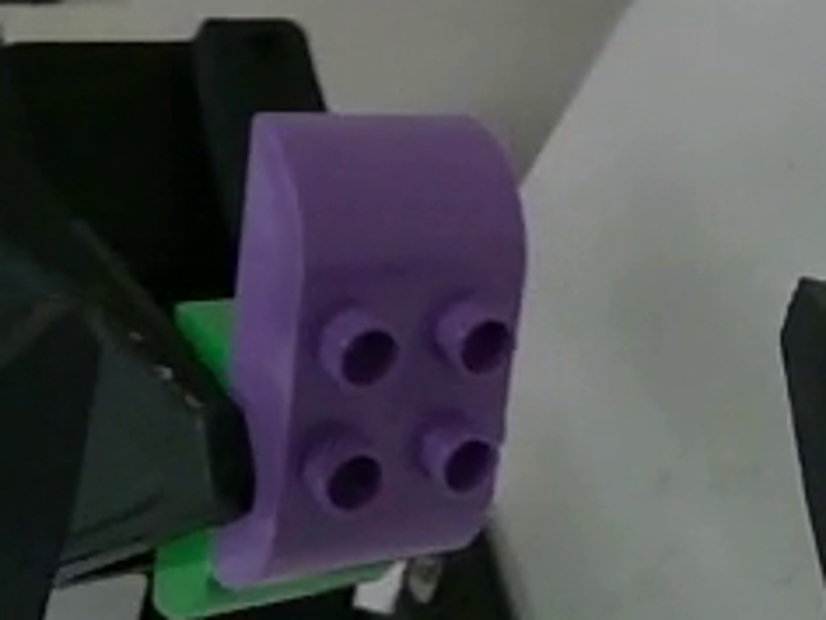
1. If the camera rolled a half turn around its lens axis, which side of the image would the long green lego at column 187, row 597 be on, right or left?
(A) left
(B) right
(B) right
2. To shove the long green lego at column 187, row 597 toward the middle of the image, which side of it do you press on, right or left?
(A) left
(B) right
(A) left
